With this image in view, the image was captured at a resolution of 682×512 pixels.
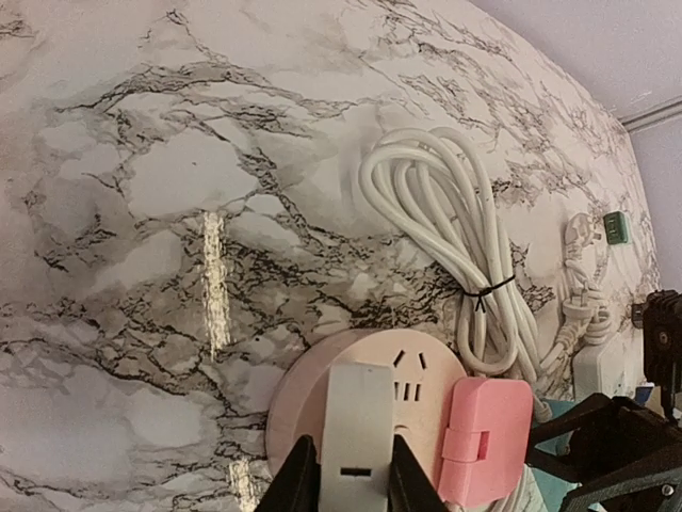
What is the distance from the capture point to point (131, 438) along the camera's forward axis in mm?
114

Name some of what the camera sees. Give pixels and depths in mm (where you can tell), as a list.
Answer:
- white plug (357,421): 78 mm
- bench (161,160): 138 mm
- socket (410,368): 150 mm
- tied white cord (469,236)

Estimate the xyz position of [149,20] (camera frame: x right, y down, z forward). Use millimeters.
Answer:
(-104, -127, 140)

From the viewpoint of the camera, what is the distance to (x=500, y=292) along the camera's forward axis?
186mm

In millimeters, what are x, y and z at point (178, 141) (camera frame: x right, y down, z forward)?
(-76, -54, 143)

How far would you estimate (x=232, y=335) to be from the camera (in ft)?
0.47

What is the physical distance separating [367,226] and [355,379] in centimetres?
11.3

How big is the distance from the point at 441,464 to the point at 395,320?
7.8 centimetres

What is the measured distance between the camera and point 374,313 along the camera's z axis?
181mm

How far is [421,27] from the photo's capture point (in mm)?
249

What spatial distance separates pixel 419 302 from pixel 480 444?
83mm

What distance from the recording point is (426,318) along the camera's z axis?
0.649 feet

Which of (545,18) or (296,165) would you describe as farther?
(545,18)

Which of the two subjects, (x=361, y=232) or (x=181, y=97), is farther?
(x=361, y=232)

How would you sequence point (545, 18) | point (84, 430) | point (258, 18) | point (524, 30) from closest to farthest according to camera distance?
point (84, 430) < point (258, 18) < point (545, 18) < point (524, 30)

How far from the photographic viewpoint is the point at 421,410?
148 millimetres

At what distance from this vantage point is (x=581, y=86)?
0.46 m

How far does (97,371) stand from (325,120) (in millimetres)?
163
